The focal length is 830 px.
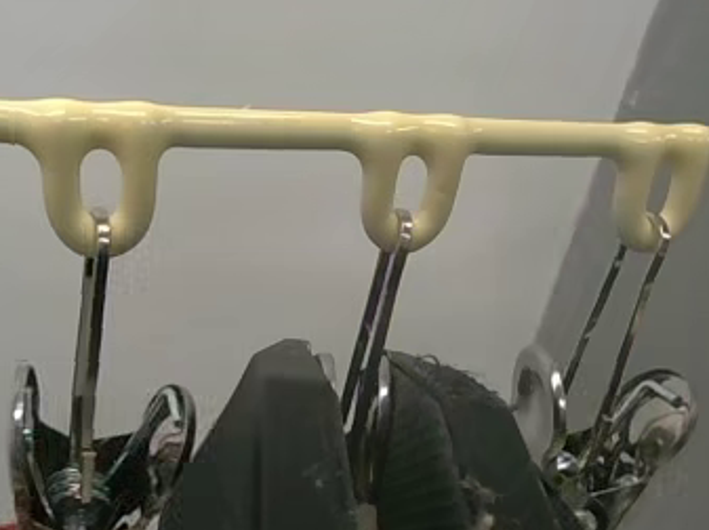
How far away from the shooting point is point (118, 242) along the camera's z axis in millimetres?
125

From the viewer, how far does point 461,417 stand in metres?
0.08

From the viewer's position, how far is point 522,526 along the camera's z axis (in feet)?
0.22

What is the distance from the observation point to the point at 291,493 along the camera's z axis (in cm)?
6.7

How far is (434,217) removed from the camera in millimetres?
129

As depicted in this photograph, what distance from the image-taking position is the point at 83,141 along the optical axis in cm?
11.0

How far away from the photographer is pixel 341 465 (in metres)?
0.07

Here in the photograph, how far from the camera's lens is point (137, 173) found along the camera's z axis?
0.12m

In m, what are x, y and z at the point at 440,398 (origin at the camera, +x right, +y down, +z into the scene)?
(0.008, 0.013, 0.083)

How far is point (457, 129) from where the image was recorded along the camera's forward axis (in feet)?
0.40
